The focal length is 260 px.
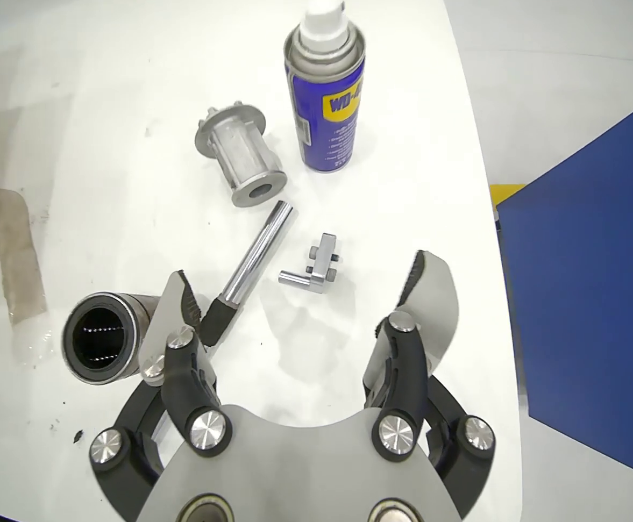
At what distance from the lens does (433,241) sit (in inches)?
7.91

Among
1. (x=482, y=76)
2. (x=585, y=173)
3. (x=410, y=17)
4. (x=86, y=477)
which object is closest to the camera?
(x=86, y=477)

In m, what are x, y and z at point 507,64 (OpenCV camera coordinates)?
(0.832, -0.852, 1.029)

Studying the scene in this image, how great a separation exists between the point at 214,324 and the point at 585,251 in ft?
2.430

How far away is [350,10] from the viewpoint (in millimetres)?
246

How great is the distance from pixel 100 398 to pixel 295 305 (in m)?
0.172

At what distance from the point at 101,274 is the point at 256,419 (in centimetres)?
23.1

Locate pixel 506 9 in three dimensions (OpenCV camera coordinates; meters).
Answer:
(0.891, -1.178, 1.060)

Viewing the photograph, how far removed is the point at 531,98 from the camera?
1.009m

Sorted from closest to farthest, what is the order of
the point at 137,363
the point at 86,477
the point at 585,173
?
the point at 137,363 → the point at 86,477 → the point at 585,173

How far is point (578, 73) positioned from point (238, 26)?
1.589m

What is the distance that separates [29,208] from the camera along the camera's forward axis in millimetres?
232

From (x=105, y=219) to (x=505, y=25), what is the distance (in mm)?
1698

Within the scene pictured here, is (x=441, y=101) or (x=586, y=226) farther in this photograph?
(x=586, y=226)

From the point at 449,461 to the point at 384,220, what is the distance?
0.539ft

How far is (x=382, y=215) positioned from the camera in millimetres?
207

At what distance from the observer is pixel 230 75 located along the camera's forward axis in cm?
24.1

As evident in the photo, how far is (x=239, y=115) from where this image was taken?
0.174 m

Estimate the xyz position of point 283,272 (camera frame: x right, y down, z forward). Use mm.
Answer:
(-27, 9, 197)

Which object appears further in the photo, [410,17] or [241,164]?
[410,17]

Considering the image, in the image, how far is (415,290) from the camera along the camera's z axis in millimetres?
89

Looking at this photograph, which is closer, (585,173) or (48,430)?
(48,430)

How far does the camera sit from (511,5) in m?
1.061
